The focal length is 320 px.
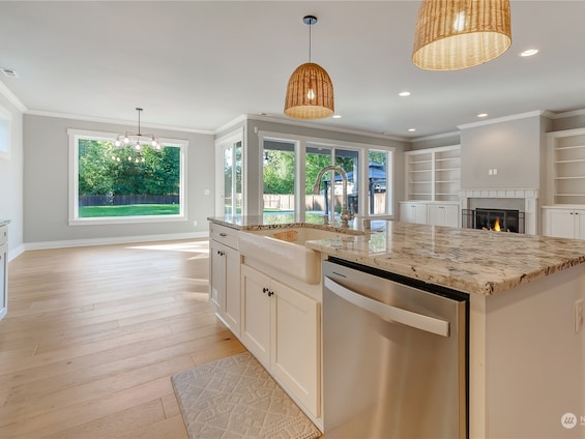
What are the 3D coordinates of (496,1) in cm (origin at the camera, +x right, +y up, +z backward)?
(78, 83, -117)

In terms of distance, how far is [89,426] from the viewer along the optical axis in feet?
5.19

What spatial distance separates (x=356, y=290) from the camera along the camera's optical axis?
3.67 ft

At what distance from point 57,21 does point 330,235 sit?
317 cm

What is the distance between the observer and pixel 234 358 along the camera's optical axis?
2192 millimetres

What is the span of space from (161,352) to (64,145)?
241 inches

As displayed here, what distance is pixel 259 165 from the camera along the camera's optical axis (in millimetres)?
6423

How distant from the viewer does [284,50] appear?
3445mm

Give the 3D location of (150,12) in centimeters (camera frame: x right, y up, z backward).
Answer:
(-122, 179, -280)

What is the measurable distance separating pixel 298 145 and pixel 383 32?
3.91 metres

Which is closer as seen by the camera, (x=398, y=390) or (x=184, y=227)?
(x=398, y=390)

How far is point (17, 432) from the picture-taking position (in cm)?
155

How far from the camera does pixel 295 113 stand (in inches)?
106

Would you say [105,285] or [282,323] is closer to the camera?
[282,323]

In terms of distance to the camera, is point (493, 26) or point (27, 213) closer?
point (493, 26)

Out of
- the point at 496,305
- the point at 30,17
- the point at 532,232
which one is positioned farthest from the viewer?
the point at 532,232

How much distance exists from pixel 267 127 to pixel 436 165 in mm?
4489

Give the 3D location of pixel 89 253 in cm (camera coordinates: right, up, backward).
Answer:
(-370, -62, -598)

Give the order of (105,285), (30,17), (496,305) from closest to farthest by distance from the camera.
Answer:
(496,305) < (30,17) < (105,285)

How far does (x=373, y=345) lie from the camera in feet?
3.53

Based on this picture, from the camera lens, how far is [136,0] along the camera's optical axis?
2.63 metres

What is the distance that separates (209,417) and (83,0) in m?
3.22

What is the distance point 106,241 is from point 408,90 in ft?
21.8
